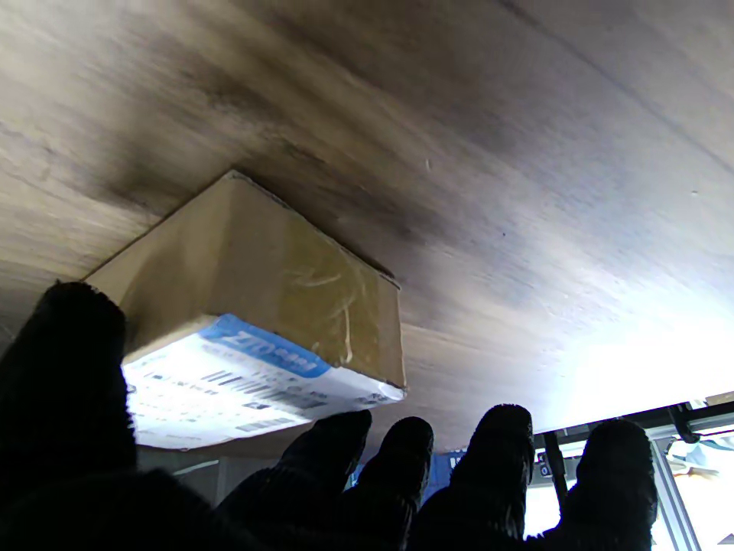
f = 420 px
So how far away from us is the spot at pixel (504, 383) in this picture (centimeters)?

28 cm

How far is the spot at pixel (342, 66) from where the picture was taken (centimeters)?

9 cm

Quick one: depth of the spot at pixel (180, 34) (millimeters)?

80 mm

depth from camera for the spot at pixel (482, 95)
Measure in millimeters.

95 mm

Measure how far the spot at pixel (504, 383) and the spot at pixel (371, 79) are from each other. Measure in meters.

0.24 m

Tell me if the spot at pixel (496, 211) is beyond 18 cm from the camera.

no

